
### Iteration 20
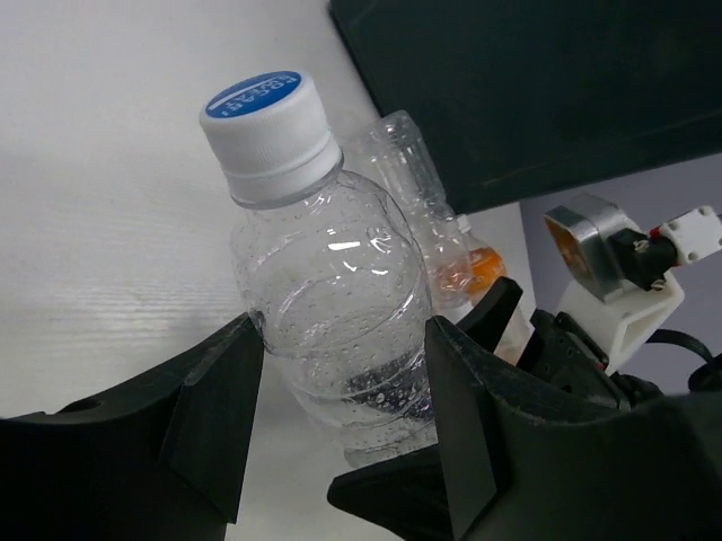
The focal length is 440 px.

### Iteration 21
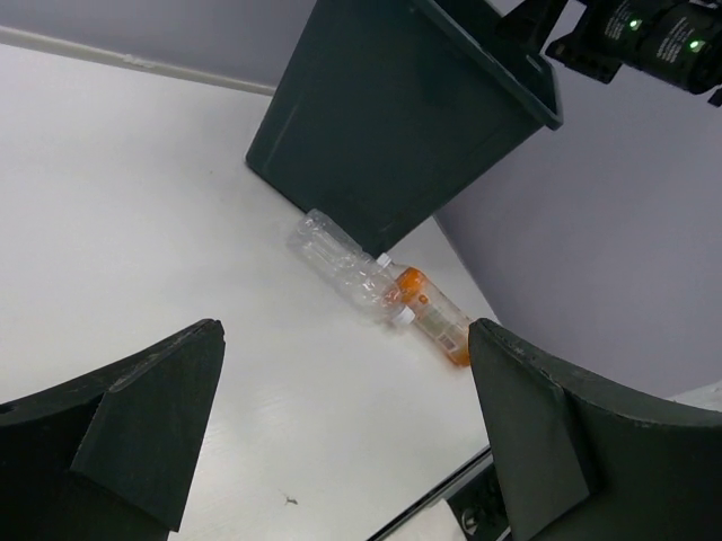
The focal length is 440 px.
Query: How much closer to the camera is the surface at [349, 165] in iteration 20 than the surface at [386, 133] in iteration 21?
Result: 14.1cm
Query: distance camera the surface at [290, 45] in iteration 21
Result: 79.1cm
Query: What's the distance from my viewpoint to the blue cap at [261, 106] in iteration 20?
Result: 11.1cm
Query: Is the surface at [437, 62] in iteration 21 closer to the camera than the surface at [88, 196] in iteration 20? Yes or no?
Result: No
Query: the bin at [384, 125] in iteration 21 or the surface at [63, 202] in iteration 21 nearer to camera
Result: The surface at [63, 202] in iteration 21
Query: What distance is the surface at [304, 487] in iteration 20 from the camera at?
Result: 30.8cm
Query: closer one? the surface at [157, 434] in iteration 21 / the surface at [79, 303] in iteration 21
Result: The surface at [157, 434] in iteration 21
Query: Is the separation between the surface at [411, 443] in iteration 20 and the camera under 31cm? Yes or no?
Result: Yes
